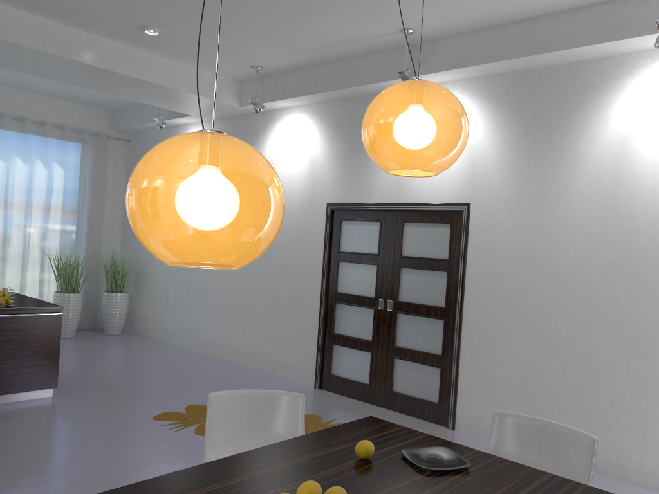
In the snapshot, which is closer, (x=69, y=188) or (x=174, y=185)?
(x=174, y=185)

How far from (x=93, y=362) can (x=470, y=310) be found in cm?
451

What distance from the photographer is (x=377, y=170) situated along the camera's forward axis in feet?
19.3

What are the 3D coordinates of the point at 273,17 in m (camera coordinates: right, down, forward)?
(-0.48, -1.96, 4.87)

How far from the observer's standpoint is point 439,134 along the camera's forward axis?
1.77m

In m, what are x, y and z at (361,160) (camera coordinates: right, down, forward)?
(0.34, -0.91, 6.03)

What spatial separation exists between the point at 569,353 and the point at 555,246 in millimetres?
860

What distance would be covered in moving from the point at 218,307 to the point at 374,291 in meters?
2.59

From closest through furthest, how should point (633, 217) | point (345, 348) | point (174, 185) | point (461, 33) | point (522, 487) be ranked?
point (174, 185), point (522, 487), point (633, 217), point (461, 33), point (345, 348)

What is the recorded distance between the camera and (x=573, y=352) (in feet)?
14.7

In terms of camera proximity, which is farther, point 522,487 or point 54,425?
point 54,425

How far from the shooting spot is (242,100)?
6.94 metres

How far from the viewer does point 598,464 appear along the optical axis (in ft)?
14.2

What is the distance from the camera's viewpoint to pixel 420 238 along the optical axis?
218 inches

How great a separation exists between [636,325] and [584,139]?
58.0 inches

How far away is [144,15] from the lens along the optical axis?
5008 millimetres

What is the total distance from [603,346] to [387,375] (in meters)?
2.11

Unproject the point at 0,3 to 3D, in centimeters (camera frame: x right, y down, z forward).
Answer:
(-287, -212, 497)

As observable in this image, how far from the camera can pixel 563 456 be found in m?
2.70

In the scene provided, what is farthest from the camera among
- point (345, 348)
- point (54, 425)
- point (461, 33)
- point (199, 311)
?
point (199, 311)

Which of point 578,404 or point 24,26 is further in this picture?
point 24,26

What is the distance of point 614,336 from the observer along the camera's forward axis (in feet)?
14.1

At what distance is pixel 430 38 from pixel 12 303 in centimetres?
454
